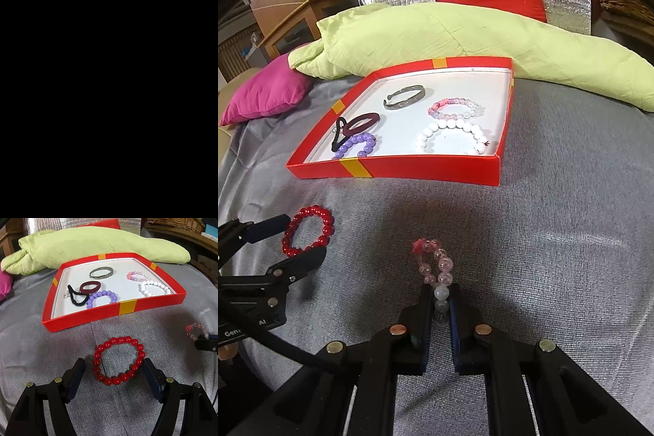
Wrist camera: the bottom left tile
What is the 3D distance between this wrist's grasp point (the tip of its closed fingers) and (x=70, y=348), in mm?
61

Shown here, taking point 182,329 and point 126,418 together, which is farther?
point 182,329

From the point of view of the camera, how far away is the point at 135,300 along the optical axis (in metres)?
0.14

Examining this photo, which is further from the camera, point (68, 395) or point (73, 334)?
point (73, 334)

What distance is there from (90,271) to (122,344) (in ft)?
0.78

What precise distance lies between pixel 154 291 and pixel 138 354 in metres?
0.14

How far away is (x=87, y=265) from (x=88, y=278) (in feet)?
0.34

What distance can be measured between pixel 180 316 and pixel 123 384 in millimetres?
153

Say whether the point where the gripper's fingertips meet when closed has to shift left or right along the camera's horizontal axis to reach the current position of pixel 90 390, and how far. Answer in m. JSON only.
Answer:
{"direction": "left", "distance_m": 0.027}

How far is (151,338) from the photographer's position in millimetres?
134

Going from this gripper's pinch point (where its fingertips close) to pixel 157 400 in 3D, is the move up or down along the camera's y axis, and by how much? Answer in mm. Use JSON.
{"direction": "down", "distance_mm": 42}

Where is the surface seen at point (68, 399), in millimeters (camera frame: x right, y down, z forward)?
(-32, 54, 59)

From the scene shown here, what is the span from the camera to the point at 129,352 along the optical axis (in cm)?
12.5

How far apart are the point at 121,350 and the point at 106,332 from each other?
34 mm

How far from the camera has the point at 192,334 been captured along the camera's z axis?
13.2 centimetres

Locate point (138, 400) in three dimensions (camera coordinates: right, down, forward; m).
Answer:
(0.033, 0.082, 0.091)

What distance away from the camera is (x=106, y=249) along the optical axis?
28.2 cm

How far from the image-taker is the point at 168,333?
13.7cm

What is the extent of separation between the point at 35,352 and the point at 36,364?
0.02 meters

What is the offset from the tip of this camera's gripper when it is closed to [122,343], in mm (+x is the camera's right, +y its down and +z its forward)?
(13, -21, 5)

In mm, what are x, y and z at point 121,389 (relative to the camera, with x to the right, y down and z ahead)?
(13, 70, 100)

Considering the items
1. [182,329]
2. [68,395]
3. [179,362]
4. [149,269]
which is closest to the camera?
[68,395]

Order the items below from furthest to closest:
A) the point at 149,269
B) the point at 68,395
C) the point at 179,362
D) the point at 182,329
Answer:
the point at 149,269, the point at 182,329, the point at 179,362, the point at 68,395

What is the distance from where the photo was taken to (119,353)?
126 millimetres

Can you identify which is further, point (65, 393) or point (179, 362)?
point (179, 362)

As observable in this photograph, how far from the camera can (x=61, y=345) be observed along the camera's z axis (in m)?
0.14

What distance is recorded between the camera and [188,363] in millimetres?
106
